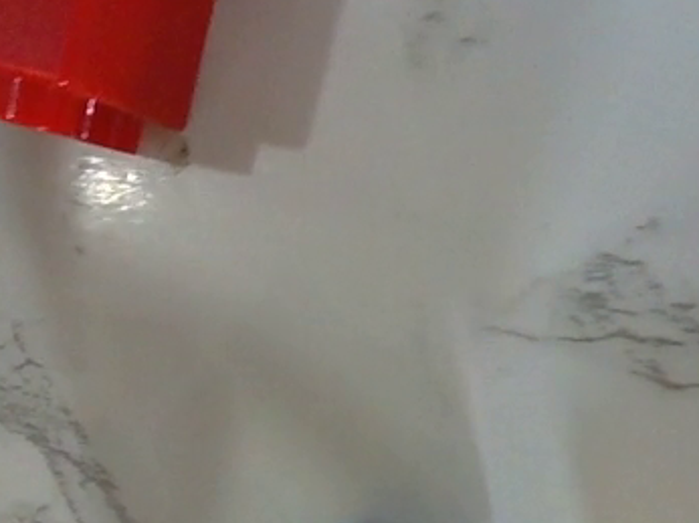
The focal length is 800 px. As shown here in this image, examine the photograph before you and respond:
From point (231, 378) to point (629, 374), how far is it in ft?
0.170

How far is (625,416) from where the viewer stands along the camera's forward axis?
0.100m

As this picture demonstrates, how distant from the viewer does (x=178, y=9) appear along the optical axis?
0.327ft

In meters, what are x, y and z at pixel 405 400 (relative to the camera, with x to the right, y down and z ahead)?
(0.007, 0.018, 0.105)

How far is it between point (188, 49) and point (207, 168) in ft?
0.051

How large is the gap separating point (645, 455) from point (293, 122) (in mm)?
62

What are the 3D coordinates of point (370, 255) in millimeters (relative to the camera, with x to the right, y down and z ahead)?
(3, -1, 105)

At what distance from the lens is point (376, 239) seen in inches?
4.14

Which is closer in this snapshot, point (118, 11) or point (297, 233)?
point (118, 11)

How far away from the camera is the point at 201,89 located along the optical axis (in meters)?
0.110

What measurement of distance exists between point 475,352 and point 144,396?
4.7 cm

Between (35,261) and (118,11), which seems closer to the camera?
(118,11)

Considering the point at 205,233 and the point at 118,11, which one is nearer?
the point at 118,11

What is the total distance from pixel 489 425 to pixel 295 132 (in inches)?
1.81

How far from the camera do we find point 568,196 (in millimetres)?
101

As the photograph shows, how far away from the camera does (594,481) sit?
10.0 cm

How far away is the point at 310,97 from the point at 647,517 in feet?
0.226

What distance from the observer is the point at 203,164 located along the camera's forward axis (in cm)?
11.0

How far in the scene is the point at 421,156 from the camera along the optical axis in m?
0.104

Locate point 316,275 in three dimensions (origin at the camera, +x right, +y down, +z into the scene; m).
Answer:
(-0.005, 0.002, 0.107)

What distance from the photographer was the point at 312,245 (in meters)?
0.107
